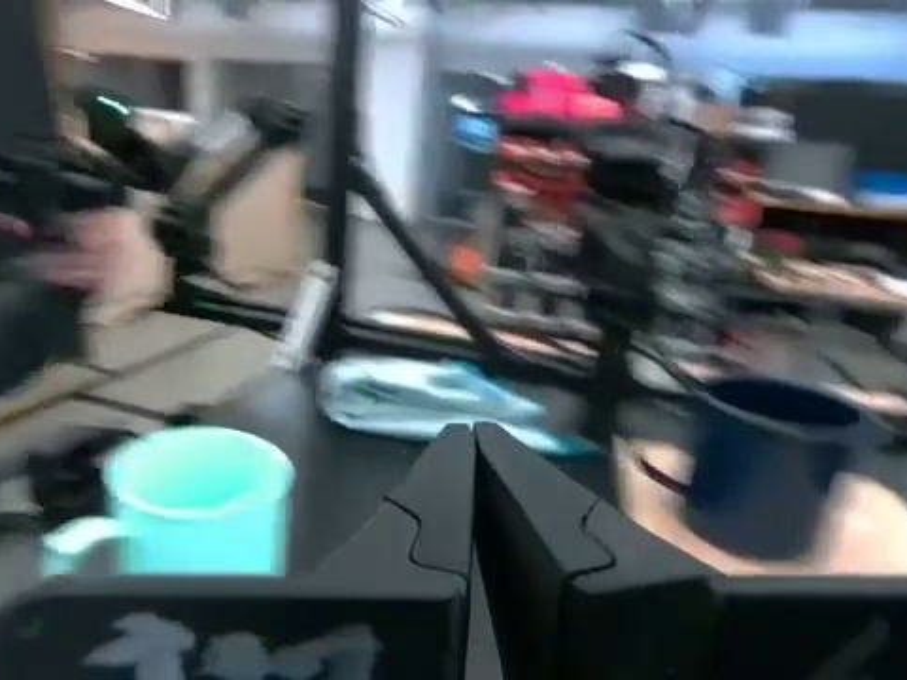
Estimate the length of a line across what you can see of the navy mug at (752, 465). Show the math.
True size ≈ 12.0 cm
Edges: (704, 536), (808, 385)
Size in pixels = √((808 − 704)² + (536 − 385)²) = 183 px
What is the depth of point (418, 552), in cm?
6.1
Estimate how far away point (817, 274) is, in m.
2.37
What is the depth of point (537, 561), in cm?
6.7
